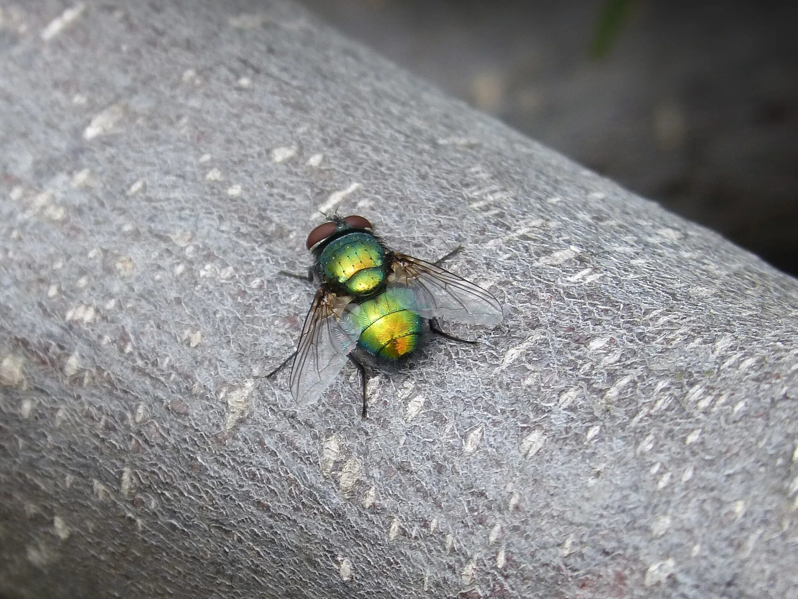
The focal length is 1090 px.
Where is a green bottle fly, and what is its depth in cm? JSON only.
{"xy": [373, 304], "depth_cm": 6.2}
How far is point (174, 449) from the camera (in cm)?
5.6
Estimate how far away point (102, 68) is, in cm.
6.5
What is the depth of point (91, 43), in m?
0.066
